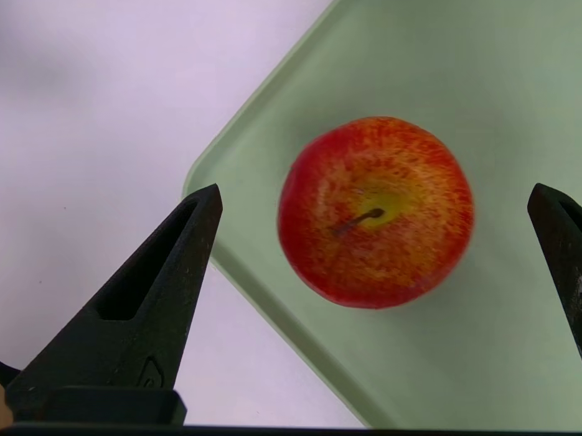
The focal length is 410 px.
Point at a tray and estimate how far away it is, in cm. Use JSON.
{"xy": [566, 82], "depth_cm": 18.9}
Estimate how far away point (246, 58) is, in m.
0.23
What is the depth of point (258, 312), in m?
0.21
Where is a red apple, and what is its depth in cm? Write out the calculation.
Pixel: (375, 214)
Opposite edges: (286, 256), (461, 172)
Span in pixels = √((461 - 286)² + (256 - 172)²) = 194 px
Real span ≈ 7.0 cm
Depth = focal length × real span / span in pixels = 410 × 7.0 / 194 = 14.8 cm
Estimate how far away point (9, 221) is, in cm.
26.0
